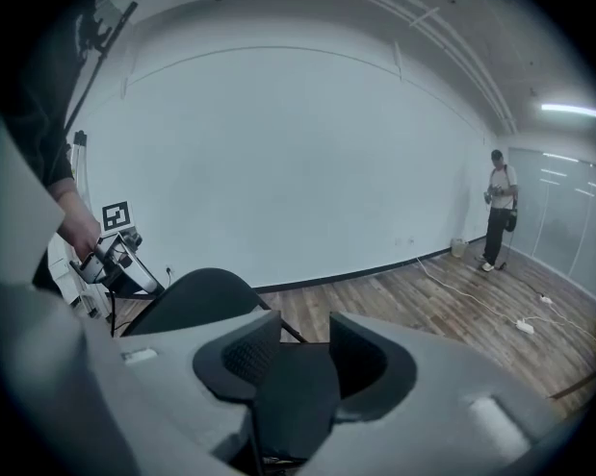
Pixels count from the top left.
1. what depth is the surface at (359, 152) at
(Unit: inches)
Roughly 41.1in.
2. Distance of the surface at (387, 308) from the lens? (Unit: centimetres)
Depth: 102.2cm.
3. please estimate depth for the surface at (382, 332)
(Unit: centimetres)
About 6.6cm from the camera.
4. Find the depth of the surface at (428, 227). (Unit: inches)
Estimated at 56.4in.
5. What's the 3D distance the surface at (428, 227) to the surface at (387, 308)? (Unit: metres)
Looks like 1.217m.
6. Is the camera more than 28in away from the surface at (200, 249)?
Yes
